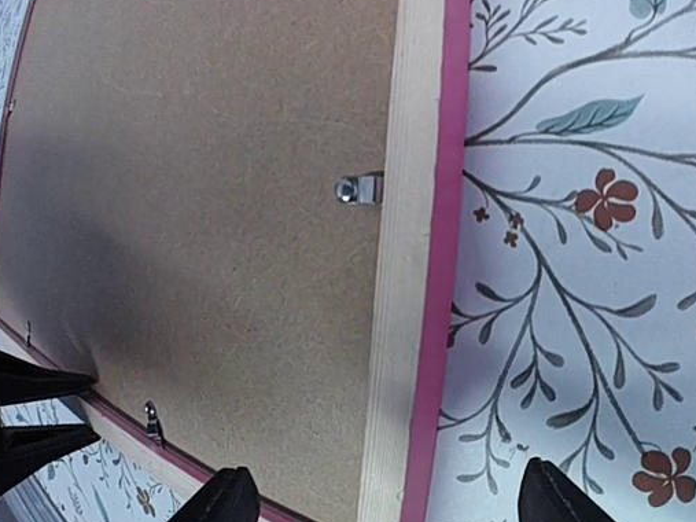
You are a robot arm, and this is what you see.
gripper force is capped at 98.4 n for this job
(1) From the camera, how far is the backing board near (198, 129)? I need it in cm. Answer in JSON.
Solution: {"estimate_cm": 17.5}
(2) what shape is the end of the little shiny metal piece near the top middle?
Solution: it has a rounded, ball-like end.
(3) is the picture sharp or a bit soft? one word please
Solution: soft
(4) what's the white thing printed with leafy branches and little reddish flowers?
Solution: a floral-patterned covering, like a tablecloth
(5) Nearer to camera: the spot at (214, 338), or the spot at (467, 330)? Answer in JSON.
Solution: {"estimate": "spot at (467, 330)"}
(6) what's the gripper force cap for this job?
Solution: 98.4 n
